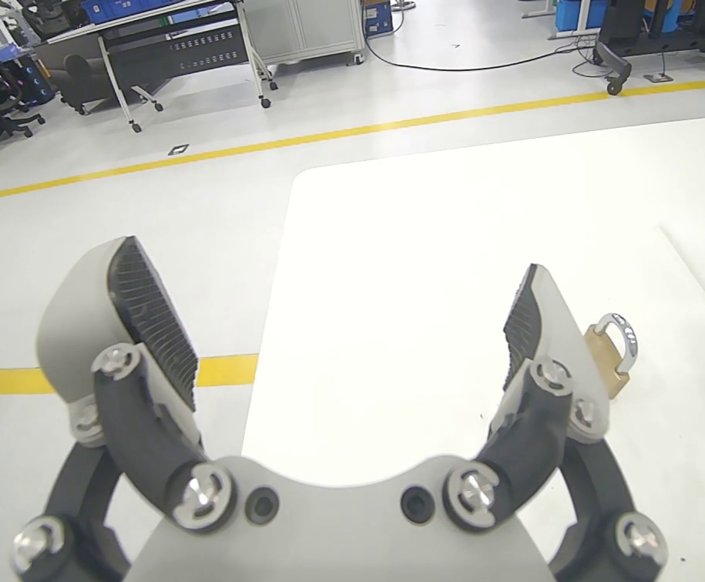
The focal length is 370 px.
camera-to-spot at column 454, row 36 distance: 2.92m
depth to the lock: 0.26m
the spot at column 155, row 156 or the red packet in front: red packet not visible
